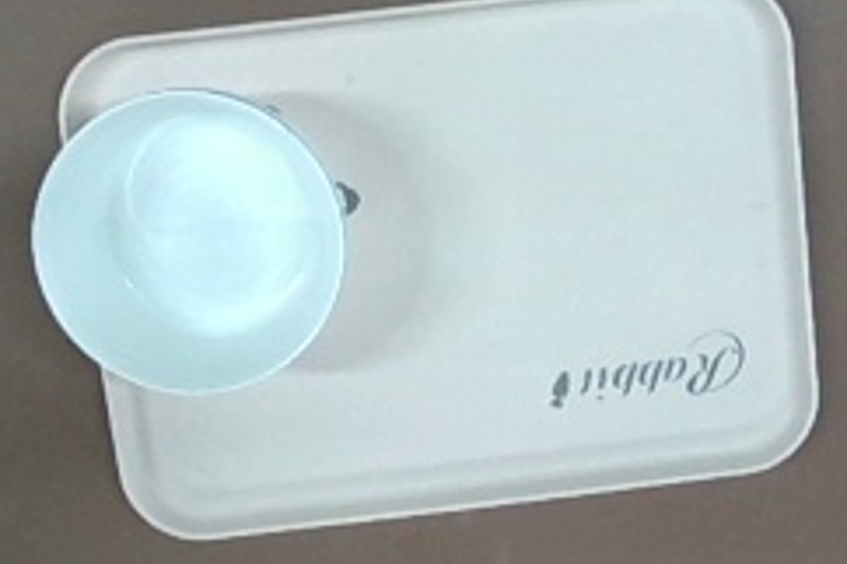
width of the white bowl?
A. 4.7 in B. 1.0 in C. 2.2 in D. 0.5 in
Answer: A.
